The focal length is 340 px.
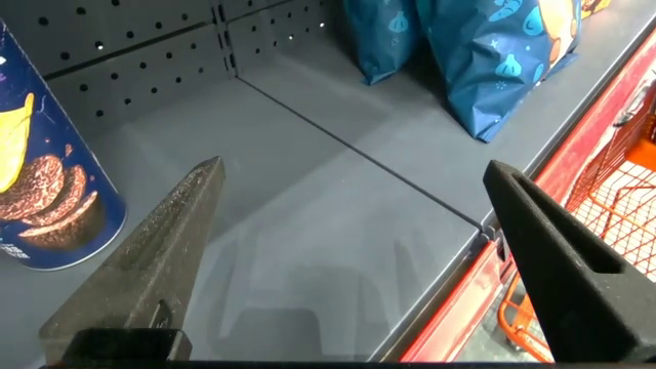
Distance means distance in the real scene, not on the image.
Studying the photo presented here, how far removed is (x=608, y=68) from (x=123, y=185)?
0.440m

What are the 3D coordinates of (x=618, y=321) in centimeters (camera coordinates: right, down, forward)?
(5.8, 2.6, 6.6)

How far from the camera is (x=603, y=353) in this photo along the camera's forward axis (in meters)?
0.070

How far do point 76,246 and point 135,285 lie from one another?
0.535 feet

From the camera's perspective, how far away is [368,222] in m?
0.208

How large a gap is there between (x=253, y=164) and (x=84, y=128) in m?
0.151

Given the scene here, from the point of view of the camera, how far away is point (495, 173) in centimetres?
11.6

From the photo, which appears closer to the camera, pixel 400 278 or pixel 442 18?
pixel 400 278

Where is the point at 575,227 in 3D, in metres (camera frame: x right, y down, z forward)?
(0.066, 0.010, 0.088)

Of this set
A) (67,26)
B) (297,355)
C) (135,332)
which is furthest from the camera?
(67,26)

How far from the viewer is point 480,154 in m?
0.252

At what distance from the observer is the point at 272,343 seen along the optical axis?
16.5cm

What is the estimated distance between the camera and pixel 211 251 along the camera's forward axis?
7.77 inches

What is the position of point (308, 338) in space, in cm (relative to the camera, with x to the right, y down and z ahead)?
(-0.9, 7.4, 16.6)

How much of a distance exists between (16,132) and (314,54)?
0.856ft

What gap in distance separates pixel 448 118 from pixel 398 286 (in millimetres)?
166

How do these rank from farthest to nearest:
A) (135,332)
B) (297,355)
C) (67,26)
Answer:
(67,26) > (297,355) > (135,332)

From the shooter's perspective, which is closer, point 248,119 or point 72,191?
point 72,191

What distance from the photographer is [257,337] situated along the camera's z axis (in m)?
0.167

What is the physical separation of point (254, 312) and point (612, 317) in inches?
5.84

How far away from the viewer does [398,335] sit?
0.560 ft

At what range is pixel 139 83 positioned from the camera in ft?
0.926

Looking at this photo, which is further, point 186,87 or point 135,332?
point 186,87
